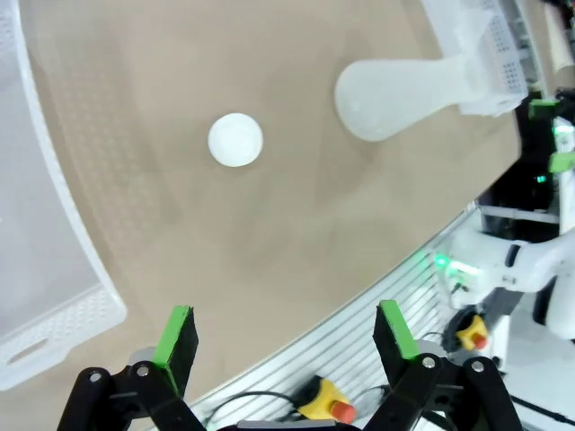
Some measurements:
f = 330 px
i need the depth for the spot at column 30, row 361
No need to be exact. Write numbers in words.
Eighteen centimetres.

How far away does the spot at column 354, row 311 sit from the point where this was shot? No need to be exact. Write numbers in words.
Sixty-two centimetres.

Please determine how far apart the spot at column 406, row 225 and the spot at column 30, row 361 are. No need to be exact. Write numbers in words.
Forty-eight centimetres.

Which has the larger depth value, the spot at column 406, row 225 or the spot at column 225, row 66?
The spot at column 406, row 225.

